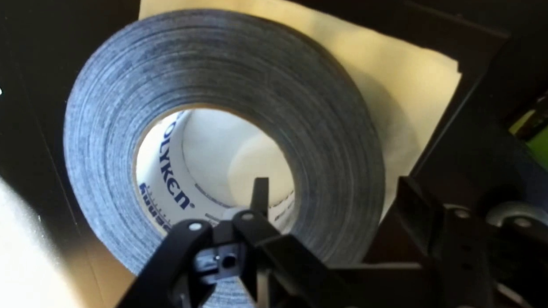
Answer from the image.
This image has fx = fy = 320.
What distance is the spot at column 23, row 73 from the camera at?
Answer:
312 mm or so.
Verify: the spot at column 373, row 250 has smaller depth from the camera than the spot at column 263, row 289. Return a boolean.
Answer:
False
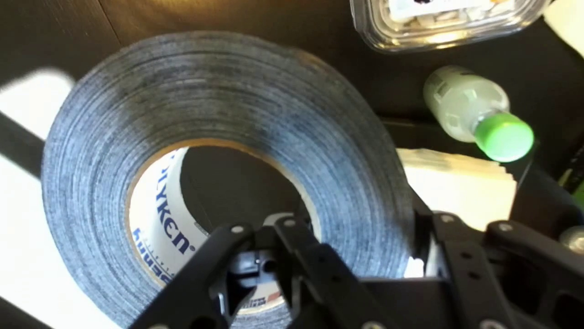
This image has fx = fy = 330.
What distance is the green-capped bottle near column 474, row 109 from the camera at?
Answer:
232 mm or so.
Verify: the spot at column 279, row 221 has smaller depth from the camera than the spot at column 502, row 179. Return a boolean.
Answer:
True
